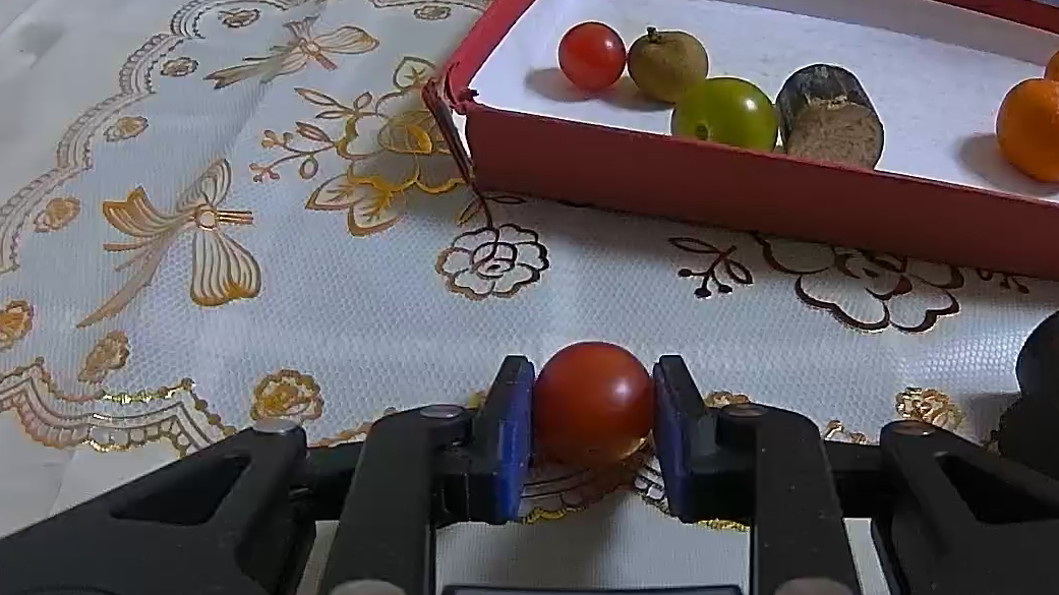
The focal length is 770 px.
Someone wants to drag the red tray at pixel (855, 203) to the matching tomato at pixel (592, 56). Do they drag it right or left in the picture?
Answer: left
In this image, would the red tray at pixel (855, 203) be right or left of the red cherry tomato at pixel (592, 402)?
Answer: right
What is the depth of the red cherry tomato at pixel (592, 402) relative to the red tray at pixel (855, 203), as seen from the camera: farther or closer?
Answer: closer
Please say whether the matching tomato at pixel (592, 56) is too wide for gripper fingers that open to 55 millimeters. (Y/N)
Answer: N
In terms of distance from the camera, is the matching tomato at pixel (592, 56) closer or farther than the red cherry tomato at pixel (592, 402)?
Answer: farther
